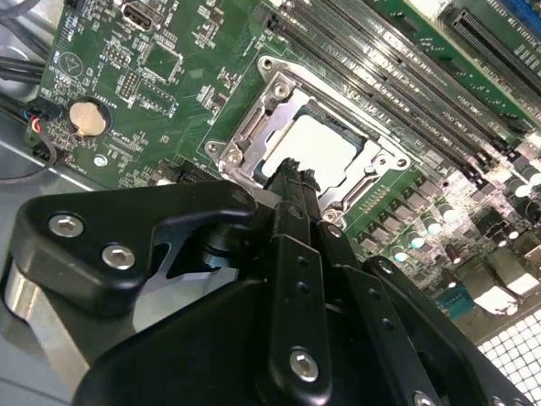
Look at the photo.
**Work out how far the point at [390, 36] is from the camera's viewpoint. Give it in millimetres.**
172 millimetres

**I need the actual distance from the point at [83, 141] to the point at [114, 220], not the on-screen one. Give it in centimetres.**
15.9 centimetres

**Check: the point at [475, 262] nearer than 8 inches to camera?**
no

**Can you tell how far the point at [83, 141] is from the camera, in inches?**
8.3 inches

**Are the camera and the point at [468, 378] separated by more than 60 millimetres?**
yes

